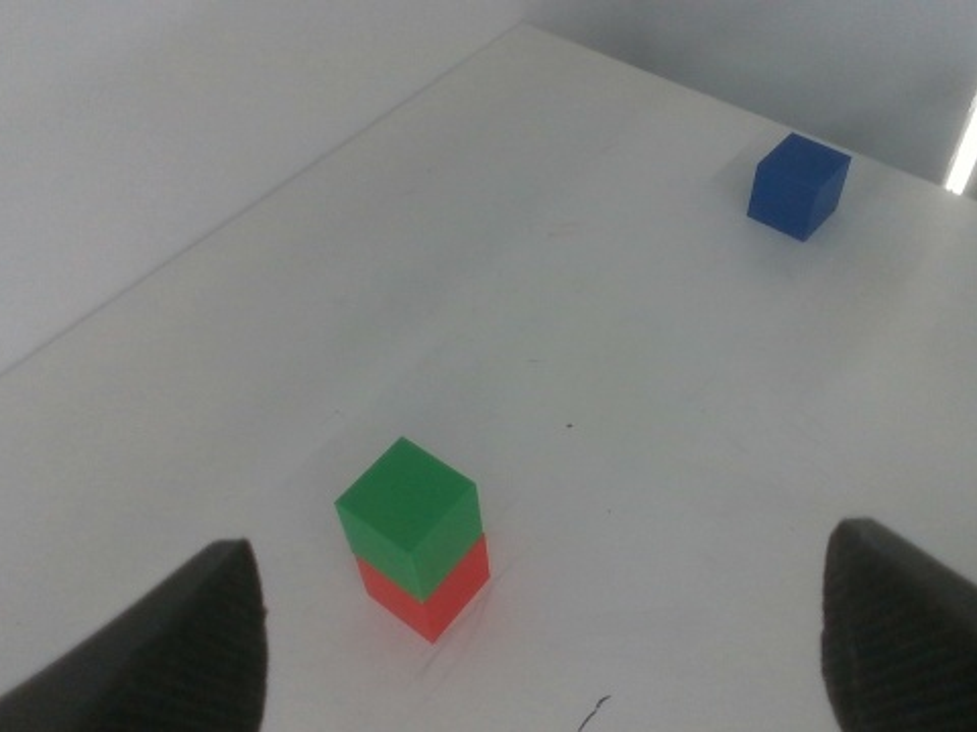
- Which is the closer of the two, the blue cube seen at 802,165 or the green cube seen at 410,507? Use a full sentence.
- Out of the blue cube seen at 802,165 and the green cube seen at 410,507, closest to the camera is the green cube.
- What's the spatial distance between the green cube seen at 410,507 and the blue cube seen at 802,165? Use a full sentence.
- The distance from the green cube seen at 410,507 to the blue cube seen at 802,165 is 428 mm.
